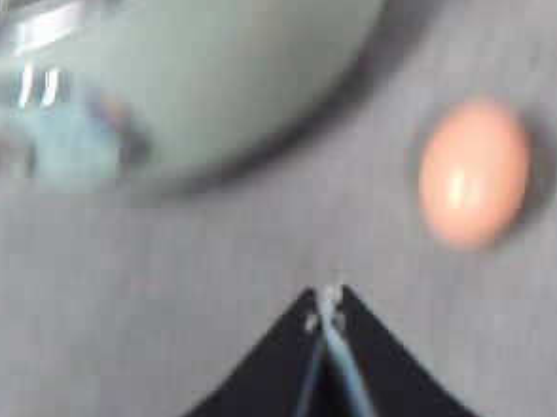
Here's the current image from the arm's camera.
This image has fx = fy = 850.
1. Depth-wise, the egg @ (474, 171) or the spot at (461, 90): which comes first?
the egg @ (474, 171)
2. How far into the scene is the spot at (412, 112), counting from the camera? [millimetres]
396 millimetres
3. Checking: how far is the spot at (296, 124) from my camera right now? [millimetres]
420 millimetres
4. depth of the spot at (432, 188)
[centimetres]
33.9 centimetres
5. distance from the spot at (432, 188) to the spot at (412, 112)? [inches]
2.7 inches
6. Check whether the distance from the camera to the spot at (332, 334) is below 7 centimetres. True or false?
false
